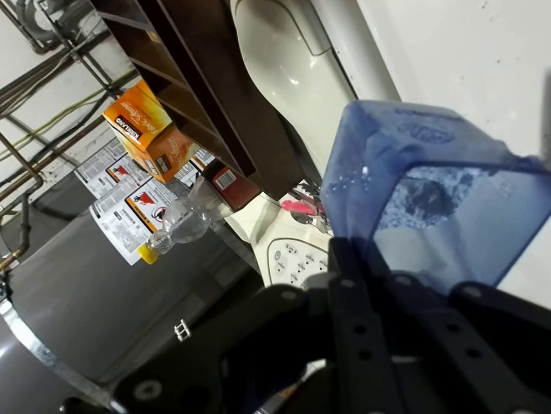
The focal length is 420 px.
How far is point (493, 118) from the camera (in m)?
0.239
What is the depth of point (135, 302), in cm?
113.0
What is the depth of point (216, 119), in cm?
51.0
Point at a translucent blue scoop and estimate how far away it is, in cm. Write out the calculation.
Pixel: (470, 207)
Opposite edges: (335, 141), (524, 248)
Span in pixels = sqrt((524 - 335)**2 + (248 - 141)**2) = 217 px
True span ~ 8.0 cm
Depth = focal length * true span / span in pixels = 420 * 8.0 / 217 = 15.5 cm
